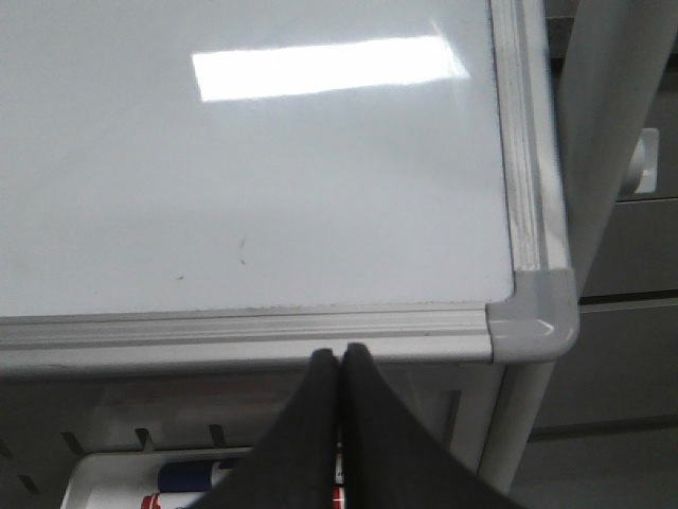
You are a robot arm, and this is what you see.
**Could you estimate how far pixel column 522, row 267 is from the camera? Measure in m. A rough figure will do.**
0.19 m

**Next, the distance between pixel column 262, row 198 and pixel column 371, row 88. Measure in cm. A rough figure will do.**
6 cm

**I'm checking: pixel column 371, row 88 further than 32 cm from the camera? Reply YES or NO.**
NO

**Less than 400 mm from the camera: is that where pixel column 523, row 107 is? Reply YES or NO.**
YES

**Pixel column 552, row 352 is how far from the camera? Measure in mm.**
181 mm

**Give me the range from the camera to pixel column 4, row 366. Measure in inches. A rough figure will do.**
7 in

